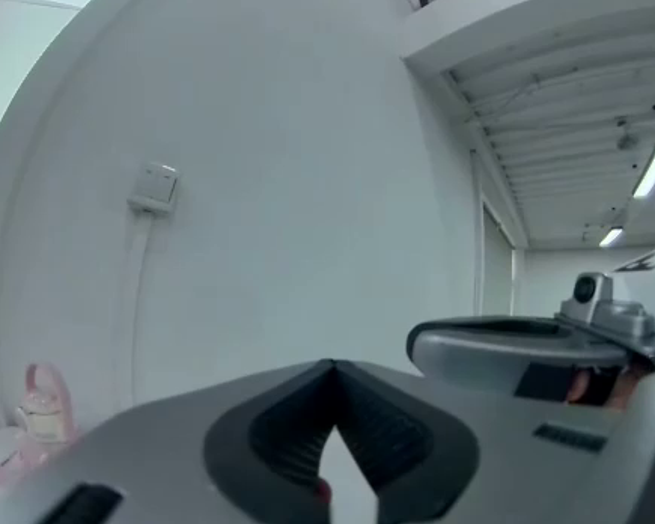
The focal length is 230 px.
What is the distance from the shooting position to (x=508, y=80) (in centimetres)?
107.9

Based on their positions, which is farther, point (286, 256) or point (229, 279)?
point (286, 256)

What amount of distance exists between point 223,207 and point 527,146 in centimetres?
275.8

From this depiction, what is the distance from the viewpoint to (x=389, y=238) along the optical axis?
83.3cm

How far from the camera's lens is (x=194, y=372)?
0.413 metres

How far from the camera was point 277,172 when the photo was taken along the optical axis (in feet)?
1.772

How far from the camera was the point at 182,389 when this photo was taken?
0.394 meters

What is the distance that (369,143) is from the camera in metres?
0.769

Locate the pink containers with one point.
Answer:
(41,402)

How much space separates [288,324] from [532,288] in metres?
5.401

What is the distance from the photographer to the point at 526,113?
4.246ft

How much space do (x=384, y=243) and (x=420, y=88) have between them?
3.648 ft

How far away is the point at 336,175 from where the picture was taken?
0.665 meters

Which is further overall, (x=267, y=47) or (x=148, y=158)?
(x=267, y=47)

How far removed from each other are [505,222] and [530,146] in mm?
1736

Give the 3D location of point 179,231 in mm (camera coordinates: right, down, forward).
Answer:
(-295, -58, 406)

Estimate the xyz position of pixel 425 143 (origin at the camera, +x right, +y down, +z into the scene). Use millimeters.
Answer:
(532, -641, 1076)

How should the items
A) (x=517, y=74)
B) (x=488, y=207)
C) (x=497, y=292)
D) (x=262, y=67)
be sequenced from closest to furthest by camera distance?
(x=262, y=67) → (x=517, y=74) → (x=488, y=207) → (x=497, y=292)
